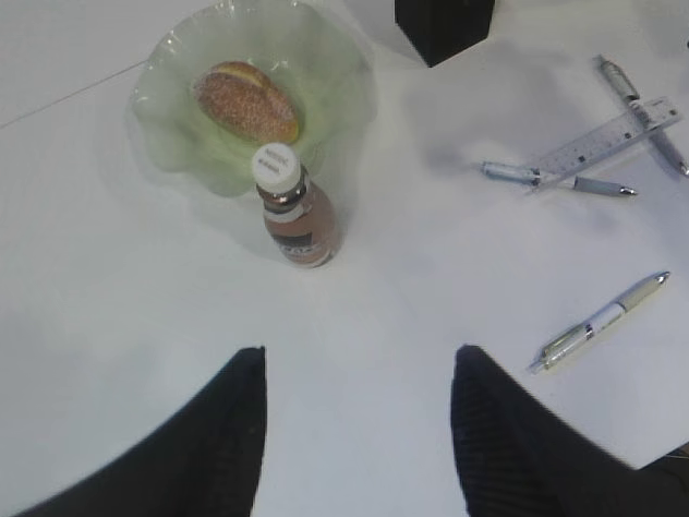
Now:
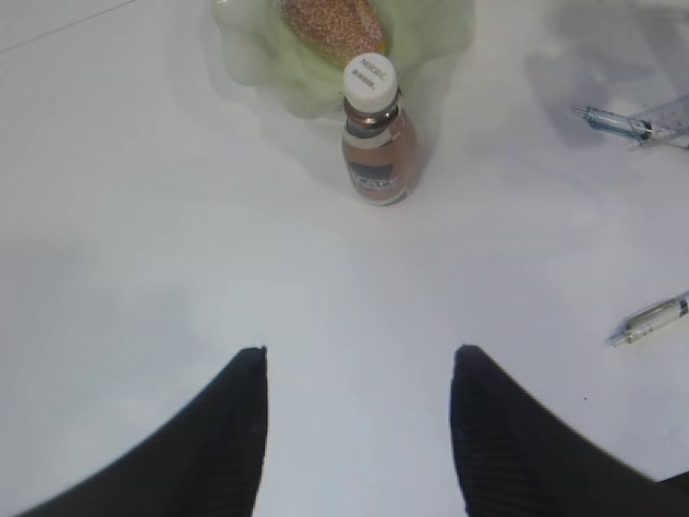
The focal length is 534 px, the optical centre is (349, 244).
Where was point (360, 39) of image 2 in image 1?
[273, 122]
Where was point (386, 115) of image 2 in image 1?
[296, 192]
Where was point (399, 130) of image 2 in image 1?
[310, 203]
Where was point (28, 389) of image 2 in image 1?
out of view
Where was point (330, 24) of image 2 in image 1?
[244, 111]
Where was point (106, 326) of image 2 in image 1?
[51, 421]
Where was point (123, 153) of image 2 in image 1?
[57, 246]
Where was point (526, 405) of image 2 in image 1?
on the gripper
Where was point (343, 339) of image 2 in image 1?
[288, 402]
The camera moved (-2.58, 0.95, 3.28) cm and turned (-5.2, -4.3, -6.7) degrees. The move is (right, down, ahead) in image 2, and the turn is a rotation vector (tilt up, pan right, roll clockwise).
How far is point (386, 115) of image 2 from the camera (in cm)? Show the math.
Same point in image 1: (296, 192)
Lens distortion: small
Without the rotation = (296, 192) rotated by (5.2, 4.3, 6.7) degrees = (345, 139)
Parallax in x = 345 - 386 = -41 px
Pixels from centre = 345 - 349 = -4 px
Depth = (focal length * move right - pixels from centre * move ahead) / parallax = (534 * (-2.58) - (-4) * 3.28) / (-41) = (-1377.72 - (-13.12)) / (-41) = -1364.6 / (-41) = 33.3 cm
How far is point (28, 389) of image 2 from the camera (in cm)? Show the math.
Same point in image 1: out of view, so can't triangulate
Depth by eye ~ 46.9 cm
